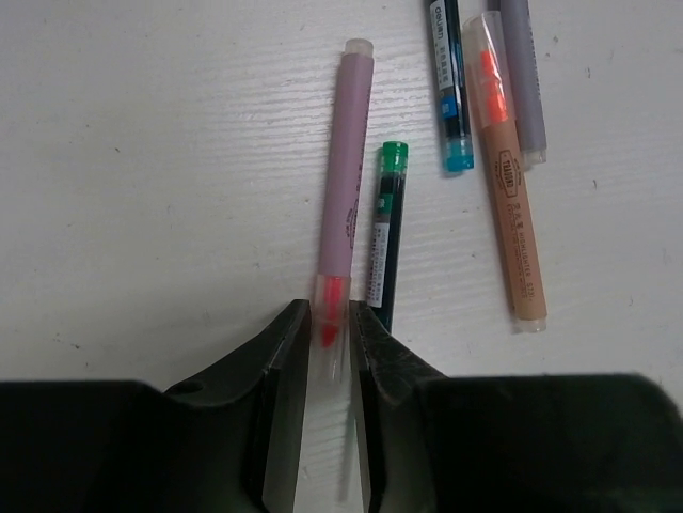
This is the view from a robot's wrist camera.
Looking at this photo, what's the depth of the grey pen at (515, 15)? A rough figure will do.
I'd say 149 mm.
Measure longest side of the pink pen at (354, 79). A rough figure will do.
Somewhere around 124 mm.
width of the pink pen at (354, 79)? A rough figure will do.
My estimate is 11 mm.
